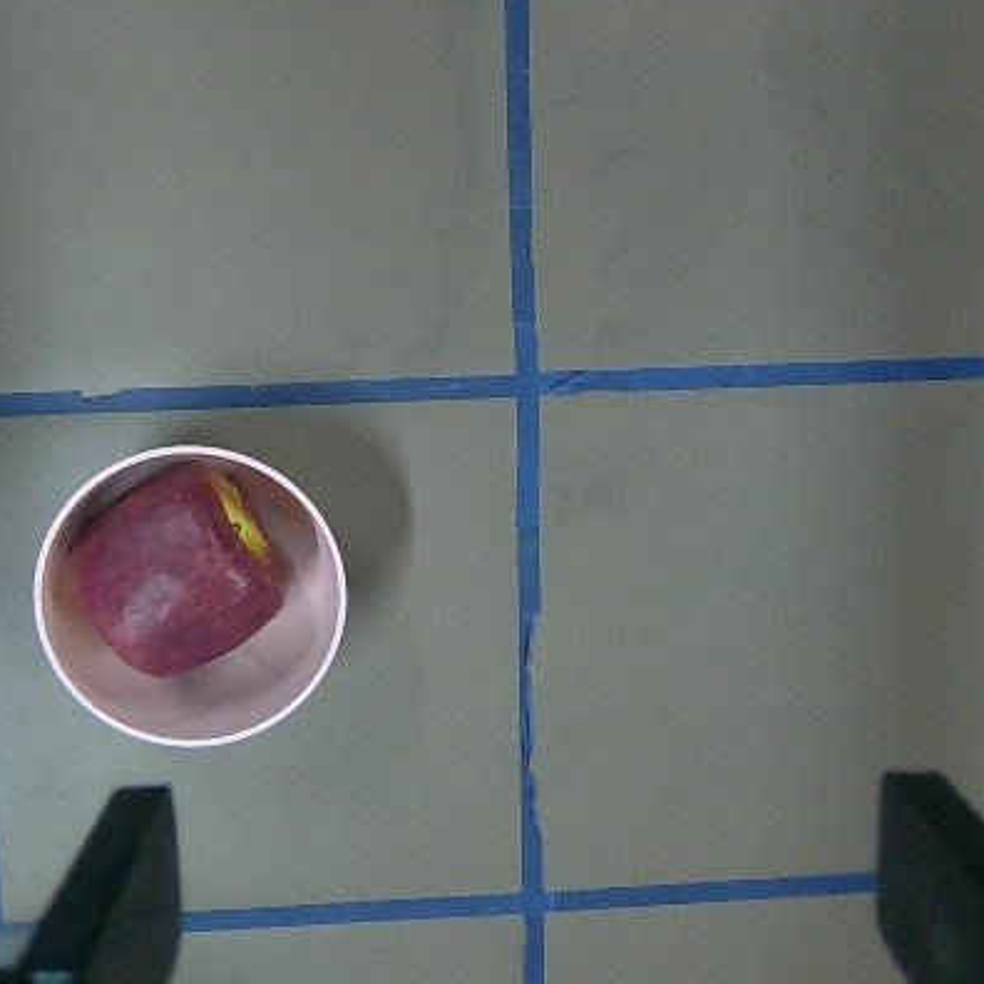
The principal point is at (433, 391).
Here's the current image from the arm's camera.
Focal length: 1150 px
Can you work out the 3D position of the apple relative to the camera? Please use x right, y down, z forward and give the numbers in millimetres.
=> (-101, 69, 455)
